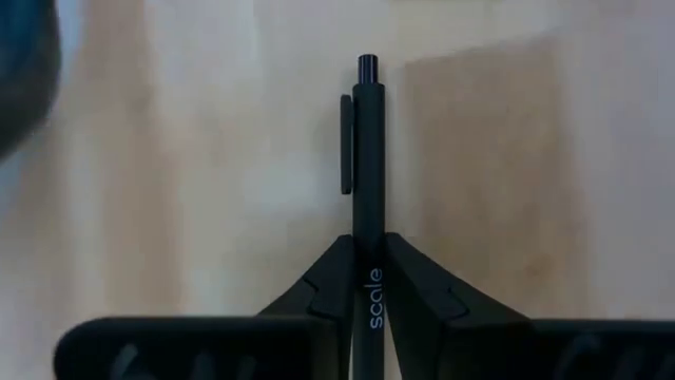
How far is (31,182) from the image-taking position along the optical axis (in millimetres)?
128

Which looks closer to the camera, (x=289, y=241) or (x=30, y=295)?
(x=289, y=241)

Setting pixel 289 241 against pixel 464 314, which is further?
pixel 289 241

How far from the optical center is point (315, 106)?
0.105 m

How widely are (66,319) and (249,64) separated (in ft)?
0.393

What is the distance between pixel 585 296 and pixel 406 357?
0.054 metres

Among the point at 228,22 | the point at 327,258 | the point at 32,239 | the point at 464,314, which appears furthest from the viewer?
the point at 32,239

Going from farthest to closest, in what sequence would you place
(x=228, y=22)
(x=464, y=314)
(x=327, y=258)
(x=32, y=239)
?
(x=32, y=239)
(x=228, y=22)
(x=327, y=258)
(x=464, y=314)

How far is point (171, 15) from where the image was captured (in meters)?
0.112

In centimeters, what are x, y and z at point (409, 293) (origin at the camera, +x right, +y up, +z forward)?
(1.6, -2.2, 7.6)

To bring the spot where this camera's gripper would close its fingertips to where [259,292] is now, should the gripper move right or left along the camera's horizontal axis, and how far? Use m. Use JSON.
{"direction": "left", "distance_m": 0.037}

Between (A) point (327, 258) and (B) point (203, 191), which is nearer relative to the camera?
(A) point (327, 258)

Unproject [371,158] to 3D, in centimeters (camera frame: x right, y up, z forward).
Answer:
(0.9, 1.0, 9.6)

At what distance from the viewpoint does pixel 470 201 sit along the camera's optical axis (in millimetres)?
99

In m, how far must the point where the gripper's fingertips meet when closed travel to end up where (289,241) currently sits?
0.027

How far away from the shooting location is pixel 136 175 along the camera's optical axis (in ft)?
0.392

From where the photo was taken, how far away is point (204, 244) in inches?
4.59

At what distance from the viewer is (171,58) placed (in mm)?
113

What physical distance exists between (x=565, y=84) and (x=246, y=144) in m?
0.095

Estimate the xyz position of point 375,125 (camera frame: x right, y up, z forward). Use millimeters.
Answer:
(10, 19, 96)

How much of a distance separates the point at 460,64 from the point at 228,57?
0.072 metres

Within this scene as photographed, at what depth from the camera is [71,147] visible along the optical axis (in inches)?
4.87

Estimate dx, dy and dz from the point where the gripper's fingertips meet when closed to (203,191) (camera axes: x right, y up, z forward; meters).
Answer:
(-0.056, 0.020, 0.005)

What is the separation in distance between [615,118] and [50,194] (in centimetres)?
18.8

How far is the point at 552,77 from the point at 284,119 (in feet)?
0.254

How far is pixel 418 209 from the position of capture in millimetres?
102

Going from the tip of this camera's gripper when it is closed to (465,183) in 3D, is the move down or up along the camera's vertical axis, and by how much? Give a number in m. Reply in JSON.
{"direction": "up", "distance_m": 0.022}
